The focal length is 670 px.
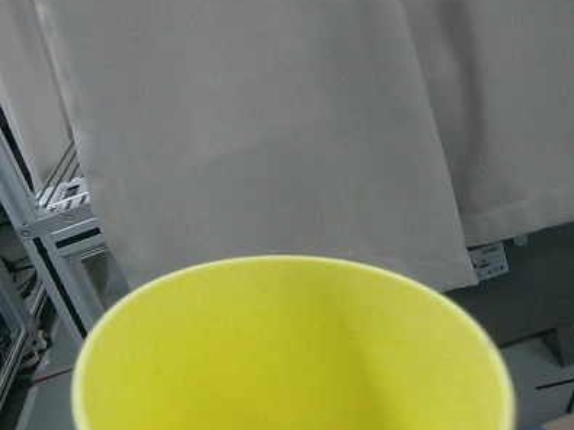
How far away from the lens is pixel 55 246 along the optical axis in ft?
2.779

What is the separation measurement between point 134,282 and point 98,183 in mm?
140

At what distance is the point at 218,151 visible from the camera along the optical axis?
80.2cm

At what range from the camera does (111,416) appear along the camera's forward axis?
0.132 m

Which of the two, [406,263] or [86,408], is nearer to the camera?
[86,408]

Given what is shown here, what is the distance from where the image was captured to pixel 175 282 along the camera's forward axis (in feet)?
0.491

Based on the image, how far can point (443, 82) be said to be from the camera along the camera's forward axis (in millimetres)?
791

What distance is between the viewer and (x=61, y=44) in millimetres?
737

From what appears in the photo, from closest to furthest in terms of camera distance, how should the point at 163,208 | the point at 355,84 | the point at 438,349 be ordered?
the point at 438,349 → the point at 355,84 → the point at 163,208

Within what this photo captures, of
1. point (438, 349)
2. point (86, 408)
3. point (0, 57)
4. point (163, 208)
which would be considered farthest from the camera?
point (0, 57)

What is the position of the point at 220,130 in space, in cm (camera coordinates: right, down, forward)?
(-7.9, -10.1, 79.3)

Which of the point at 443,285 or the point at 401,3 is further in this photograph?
the point at 443,285

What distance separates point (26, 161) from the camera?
953 mm

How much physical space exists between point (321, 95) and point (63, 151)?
1.645ft

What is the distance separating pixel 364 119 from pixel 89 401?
0.679 meters

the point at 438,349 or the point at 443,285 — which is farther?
the point at 443,285

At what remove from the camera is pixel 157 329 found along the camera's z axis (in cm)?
14.8

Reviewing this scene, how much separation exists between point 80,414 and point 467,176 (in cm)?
78.4

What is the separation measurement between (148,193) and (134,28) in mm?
196

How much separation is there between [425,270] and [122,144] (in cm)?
39.3

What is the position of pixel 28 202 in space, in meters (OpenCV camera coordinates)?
(-0.326, -0.015, 0.830)

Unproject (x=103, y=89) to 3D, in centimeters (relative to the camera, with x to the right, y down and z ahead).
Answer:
(-20.9, -14.4, 75.3)

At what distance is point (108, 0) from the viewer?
721mm
